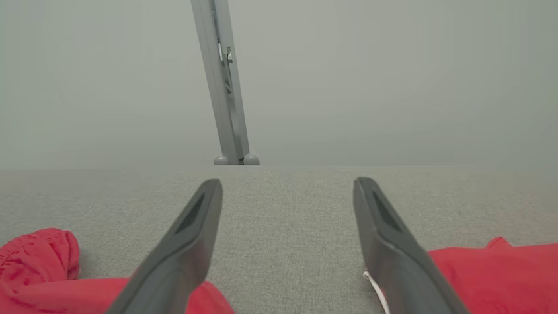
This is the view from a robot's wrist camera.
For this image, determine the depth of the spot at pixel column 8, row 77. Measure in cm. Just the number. 83.9
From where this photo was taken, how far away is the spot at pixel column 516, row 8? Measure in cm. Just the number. 58.7
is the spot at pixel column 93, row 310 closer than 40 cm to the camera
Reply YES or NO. YES
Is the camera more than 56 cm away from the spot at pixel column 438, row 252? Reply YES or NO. NO
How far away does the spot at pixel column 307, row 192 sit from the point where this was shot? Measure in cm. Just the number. 42.3
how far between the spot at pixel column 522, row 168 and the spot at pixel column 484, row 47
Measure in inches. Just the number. 11.4
